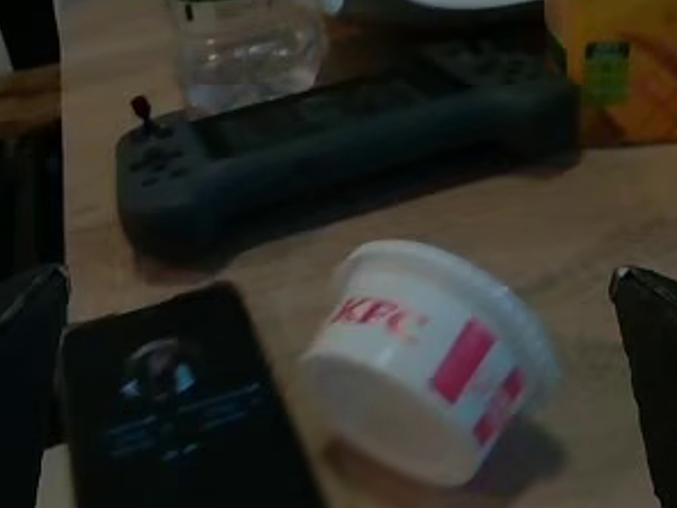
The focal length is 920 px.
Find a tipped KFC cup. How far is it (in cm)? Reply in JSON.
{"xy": [433, 358], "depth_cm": 23.8}
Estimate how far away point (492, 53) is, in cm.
43.2
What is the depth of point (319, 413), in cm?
29.4
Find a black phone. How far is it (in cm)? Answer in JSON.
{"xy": [204, 479], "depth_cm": 26.7}
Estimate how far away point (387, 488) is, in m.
0.27
